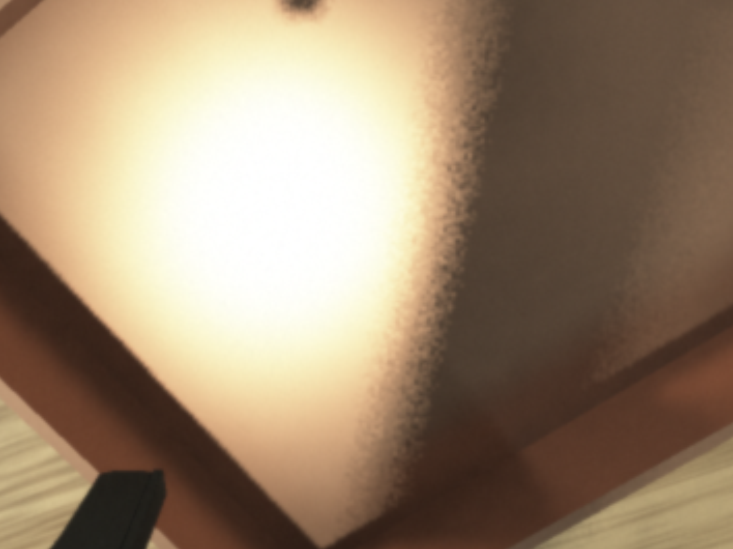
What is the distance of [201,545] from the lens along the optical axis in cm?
25.7

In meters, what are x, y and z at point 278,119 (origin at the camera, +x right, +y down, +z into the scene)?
(-0.022, -0.038, 0.242)

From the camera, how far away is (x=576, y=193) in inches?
9.79

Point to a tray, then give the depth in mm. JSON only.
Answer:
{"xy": [456, 189], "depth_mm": 249}

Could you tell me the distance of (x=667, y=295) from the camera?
0.850 feet

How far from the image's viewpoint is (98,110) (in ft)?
0.795

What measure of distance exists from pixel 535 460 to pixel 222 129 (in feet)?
0.413

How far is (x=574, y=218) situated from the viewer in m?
0.251

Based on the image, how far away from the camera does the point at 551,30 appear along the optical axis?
0.766ft

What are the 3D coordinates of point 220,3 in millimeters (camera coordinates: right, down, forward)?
(-34, -64, 232)

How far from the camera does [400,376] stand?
270 millimetres

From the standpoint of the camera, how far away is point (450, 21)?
23.3 cm
